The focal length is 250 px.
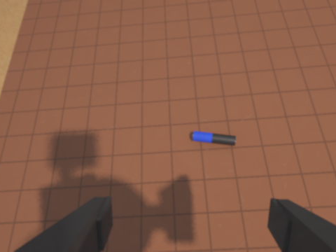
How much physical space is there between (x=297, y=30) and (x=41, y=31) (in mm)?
352

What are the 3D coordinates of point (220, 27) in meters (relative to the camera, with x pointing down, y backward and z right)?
(-0.132, -0.341, 0.071)

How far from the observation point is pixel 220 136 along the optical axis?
26.3cm

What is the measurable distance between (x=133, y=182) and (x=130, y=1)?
0.891 ft

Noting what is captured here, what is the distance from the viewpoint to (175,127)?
0.283m

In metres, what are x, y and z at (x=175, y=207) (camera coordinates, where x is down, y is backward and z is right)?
(0.079, -0.246, 0.008)

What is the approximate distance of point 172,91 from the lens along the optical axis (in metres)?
0.304

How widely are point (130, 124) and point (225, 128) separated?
107 millimetres

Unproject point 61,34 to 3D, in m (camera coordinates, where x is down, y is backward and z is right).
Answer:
(-0.129, -0.360, -0.151)

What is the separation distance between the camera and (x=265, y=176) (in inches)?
9.89

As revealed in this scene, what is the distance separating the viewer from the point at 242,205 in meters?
0.241

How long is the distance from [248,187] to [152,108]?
0.442 ft

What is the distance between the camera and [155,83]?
311mm

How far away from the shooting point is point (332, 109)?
276 millimetres

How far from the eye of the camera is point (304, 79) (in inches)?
11.63

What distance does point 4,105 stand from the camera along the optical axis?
31.5 centimetres
